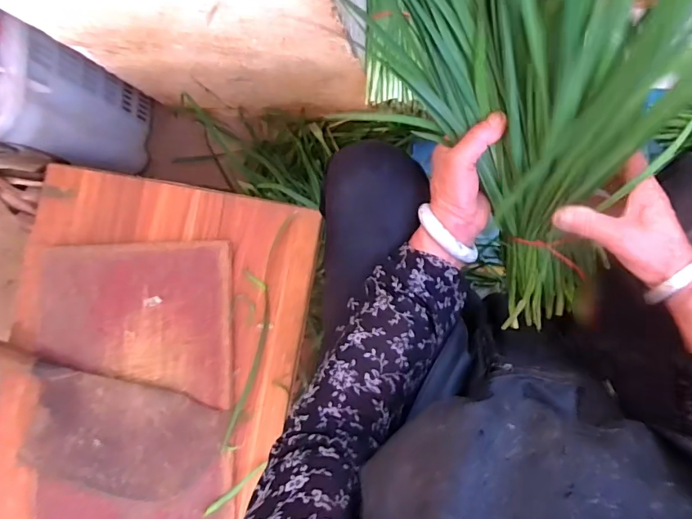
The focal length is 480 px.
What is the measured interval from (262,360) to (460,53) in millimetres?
453

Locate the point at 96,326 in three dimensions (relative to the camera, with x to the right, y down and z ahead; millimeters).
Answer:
(-320, 87, 699)

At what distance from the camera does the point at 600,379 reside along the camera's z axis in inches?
17.60

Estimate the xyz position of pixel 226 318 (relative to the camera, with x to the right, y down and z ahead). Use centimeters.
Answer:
(-15.0, 7.6, 66.5)

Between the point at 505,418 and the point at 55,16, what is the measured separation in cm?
72.3

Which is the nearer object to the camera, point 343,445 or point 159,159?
point 343,445

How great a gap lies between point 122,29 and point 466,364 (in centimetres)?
62.2

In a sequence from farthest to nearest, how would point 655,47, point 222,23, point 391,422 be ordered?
point 222,23
point 391,422
point 655,47

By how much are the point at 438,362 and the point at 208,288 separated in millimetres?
336

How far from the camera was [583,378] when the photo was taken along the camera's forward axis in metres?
0.442

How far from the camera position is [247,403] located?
0.649 metres

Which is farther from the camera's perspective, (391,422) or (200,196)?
(200,196)

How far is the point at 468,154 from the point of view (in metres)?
0.407

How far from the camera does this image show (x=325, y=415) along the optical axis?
396 millimetres

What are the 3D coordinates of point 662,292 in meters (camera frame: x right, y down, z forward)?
(0.251, 0.026, 0.344)

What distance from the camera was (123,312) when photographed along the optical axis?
0.696 metres

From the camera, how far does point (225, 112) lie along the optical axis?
0.974 m

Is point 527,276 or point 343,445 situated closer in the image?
point 343,445

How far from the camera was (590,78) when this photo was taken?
1.088 feet

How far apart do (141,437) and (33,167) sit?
0.457 m

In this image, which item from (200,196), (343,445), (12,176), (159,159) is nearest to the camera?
(343,445)

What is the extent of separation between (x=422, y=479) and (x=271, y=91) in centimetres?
71.5

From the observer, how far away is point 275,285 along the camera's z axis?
0.659m
